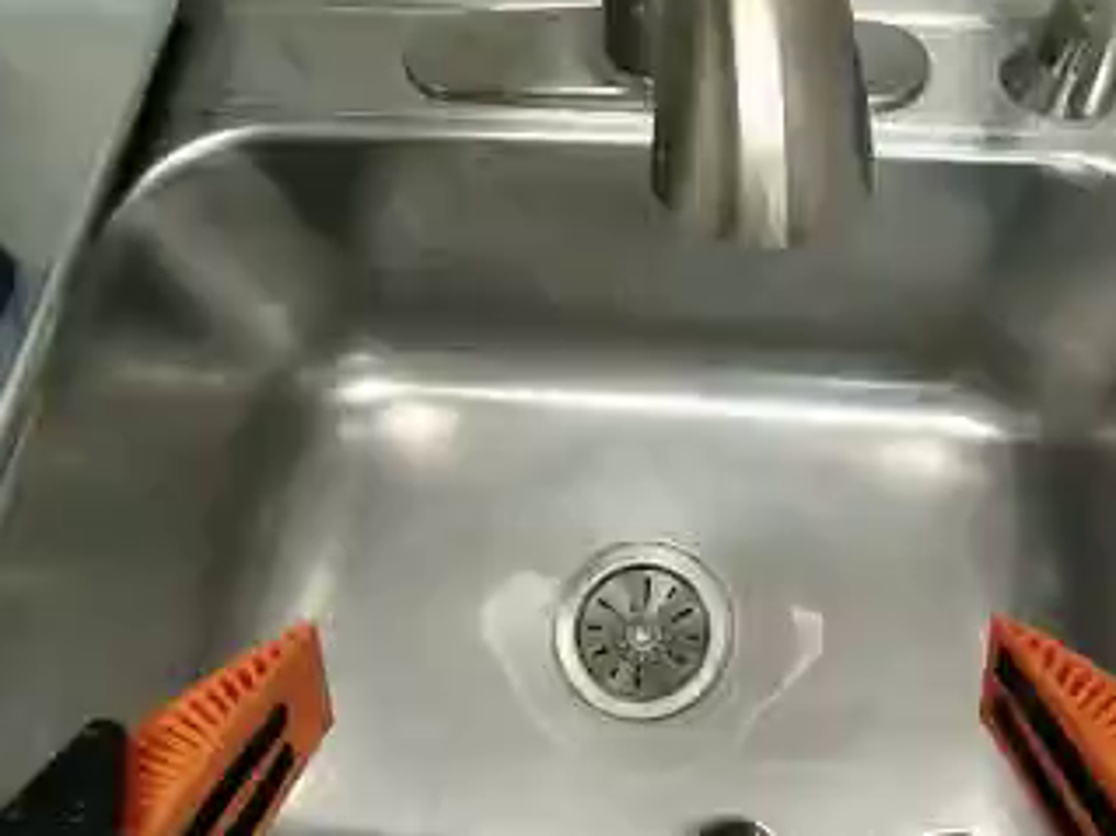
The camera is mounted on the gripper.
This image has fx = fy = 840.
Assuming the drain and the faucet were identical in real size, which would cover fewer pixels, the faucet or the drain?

The drain

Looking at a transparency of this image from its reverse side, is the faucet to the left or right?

Left

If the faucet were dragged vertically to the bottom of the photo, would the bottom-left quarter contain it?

No

